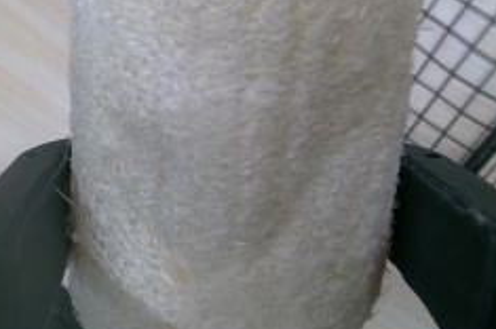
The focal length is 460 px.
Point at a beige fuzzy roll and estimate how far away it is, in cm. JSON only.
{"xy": [245, 5], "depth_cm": 5.9}
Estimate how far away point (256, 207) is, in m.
0.069
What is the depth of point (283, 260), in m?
0.073
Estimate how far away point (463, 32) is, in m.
0.207
